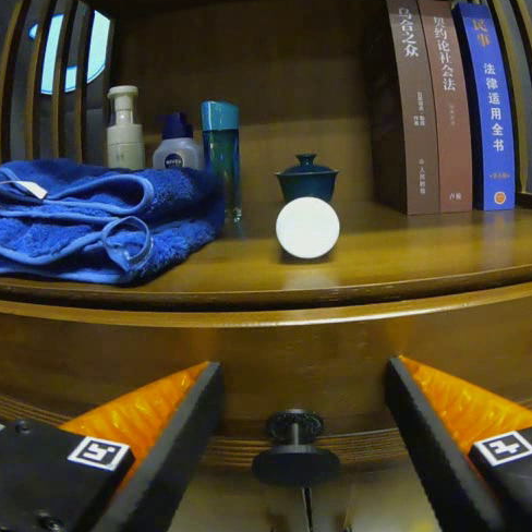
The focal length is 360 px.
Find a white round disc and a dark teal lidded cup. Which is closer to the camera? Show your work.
White round disc: pixel (307, 228), depth ≈ 19.7 cm
Dark teal lidded cup: pixel (306, 177), depth ≈ 37.7 cm
Compare the depths: 19.7 < 37.7
Closer to the camera: white round disc
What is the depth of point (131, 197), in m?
0.198
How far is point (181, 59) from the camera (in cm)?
45.6
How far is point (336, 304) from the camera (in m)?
0.156
